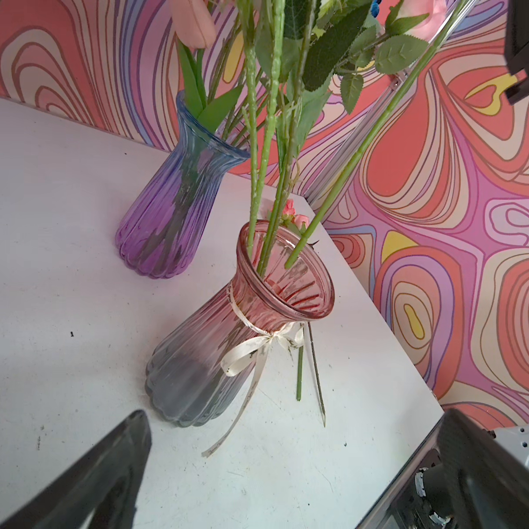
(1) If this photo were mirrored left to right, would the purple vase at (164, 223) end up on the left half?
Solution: no
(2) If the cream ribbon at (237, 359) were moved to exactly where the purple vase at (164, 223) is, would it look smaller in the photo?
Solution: yes
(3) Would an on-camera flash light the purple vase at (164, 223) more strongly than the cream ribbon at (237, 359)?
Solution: no
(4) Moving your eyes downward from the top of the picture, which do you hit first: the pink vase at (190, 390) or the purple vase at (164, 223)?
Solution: the purple vase
